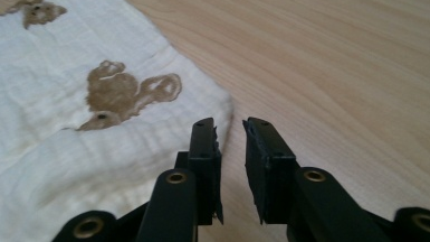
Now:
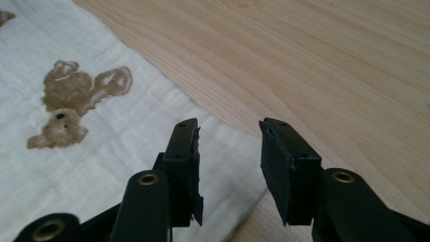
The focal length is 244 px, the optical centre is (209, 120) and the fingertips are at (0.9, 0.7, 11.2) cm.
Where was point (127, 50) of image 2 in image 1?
[178, 56]
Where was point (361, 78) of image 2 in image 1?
[409, 67]
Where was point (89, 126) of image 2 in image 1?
[130, 129]
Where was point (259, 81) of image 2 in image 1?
[300, 74]
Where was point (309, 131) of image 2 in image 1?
[361, 125]
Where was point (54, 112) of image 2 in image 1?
[96, 112]
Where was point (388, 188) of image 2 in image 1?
out of view
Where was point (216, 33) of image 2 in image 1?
[249, 27]
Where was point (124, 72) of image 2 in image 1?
[173, 79]
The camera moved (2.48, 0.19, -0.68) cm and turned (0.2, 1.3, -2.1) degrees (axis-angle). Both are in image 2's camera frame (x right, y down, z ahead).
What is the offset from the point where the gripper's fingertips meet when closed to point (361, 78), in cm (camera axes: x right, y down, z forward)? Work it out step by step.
Same point in image 1: (409, 67)
Lens distortion: small
Without the rotation = (409, 67) rotated by (-0.2, -1.3, 2.1) degrees = (402, 76)
Disparity in x = 402 - 361 = 41 px
Pixels from centre = 402 - 209 = 193 px
Depth = (focal length * move right - pixels from centre * move ahead) / disparity = (244 * 2.48 - 193 * (-0.68)) / 41 = (605.12 - (-131.24)) / 41 = 736.36 / 41 = 18.0 cm
Right of the camera = (x - centre x) * depth / focal length = (361 - 209) * 18.0 / 244 = 11.2 cm
Down from the camera = (y - centre y) * depth / focal length = (78 - 120) * 18.0 / 244 = -3.1 cm
From the fingertips = (right, down, depth) - fingertips = (11.2, -3.1, 18.0) - (0.9, 0.7, 11.2) = (10.3, -3.8, 6.8) cm
If I closed now, would that point be between the fingertips? no
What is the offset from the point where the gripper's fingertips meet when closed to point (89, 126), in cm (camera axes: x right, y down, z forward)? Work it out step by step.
Same point in image 1: (130, 129)
Lens distortion: small
Without the rotation = (130, 129) rotated by (-0.2, -1.3, 2.1) degrees = (124, 127)
Disparity in x = 124 - 89 = 35 px
Pixels from centre = 124 - 209 = -85 px
Depth = (focal length * move right - pixels from centre * move ahead) / disparity = (244 * 2.48 - (-85) * (-0.68)) / 35 = (605.12 - 57.8) / 35 = 547.32 / 35 = 15.6 cm
Right of the camera = (x - centre x) * depth / focal length = (89 - 209) * 15.6 / 244 = -7.7 cm
Down from the camera = (y - centre y) * depth / focal length = (126 - 120) * 15.6 / 244 = 0.4 cm
From the fingertips = (right, down, depth) - fingertips = (-7.7, 0.4, 15.6) - (0.9, 0.7, 11.2) = (-8.6, -0.3, 4.4) cm
If I closed now, would that point be between the fingertips? no
